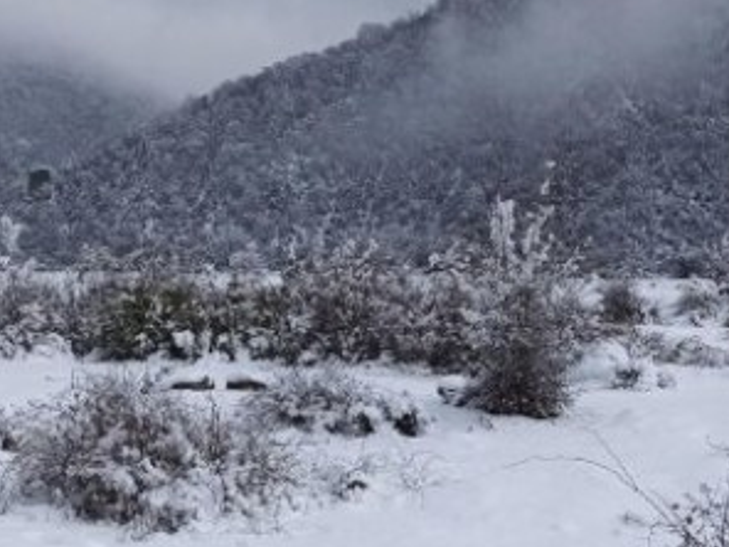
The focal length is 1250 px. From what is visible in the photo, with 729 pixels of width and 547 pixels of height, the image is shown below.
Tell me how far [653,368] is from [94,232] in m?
24.2

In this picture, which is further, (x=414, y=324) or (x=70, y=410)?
(x=414, y=324)

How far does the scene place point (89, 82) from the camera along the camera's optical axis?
74.1 m

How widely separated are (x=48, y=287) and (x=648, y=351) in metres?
7.68

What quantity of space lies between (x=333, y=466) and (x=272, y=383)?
108 inches

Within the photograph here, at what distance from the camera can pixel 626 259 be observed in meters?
27.5

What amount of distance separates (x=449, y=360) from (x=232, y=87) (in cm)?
3071

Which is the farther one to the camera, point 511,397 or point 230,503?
point 511,397

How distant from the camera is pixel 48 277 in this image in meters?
17.7

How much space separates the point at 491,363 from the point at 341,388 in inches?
63.1

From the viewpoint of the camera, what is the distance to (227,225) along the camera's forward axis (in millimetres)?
35278

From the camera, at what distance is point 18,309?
15.6m

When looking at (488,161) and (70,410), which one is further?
(488,161)

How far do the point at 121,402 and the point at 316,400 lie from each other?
2256 millimetres

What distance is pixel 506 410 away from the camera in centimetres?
1153

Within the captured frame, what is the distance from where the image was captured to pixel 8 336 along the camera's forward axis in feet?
48.9

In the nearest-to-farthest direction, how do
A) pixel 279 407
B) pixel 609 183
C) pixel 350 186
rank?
pixel 279 407, pixel 609 183, pixel 350 186

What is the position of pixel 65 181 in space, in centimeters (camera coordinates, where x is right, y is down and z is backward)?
(-952, -294, -3953)

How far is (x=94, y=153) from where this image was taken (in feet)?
135

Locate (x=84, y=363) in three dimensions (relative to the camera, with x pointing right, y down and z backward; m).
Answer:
(-3.19, 1.02, -14.20)

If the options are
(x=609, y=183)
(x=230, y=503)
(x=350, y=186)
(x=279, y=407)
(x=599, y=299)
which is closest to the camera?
(x=230, y=503)

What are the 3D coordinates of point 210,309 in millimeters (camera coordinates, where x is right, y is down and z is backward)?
(-1853, 426, -15001)

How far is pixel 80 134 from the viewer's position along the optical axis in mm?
65499
